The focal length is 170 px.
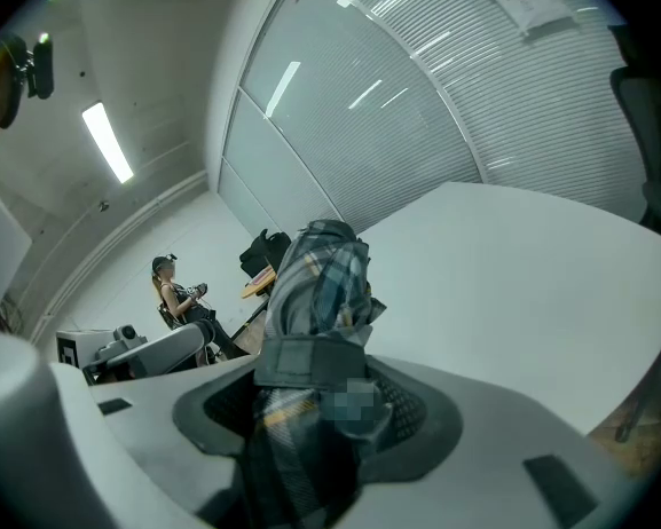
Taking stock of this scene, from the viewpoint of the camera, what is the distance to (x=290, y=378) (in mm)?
60

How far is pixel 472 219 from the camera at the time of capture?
0.417 m

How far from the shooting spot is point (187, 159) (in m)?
2.254

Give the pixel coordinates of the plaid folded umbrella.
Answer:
(319,277)

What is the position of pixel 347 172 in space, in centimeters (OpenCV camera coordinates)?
(13.1, -66.9, 116.9)

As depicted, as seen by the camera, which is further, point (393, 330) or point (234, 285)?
point (234, 285)

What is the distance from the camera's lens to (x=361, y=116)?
839 millimetres

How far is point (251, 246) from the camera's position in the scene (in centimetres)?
125.8

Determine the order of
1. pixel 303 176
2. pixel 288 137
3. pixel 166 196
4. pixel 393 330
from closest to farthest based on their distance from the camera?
pixel 393 330 → pixel 288 137 → pixel 303 176 → pixel 166 196

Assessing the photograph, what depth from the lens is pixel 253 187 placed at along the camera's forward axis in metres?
1.947

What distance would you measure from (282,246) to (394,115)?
1042 millimetres

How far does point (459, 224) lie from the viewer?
43.8cm

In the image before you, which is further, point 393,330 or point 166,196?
point 166,196

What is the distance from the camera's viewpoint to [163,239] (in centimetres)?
215.3

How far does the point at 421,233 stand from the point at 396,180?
2.107 feet

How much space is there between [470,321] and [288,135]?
159.5cm

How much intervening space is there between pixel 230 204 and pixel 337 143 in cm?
236.3

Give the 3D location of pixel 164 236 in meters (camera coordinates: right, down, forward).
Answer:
(-2.774, -0.478, 2.165)
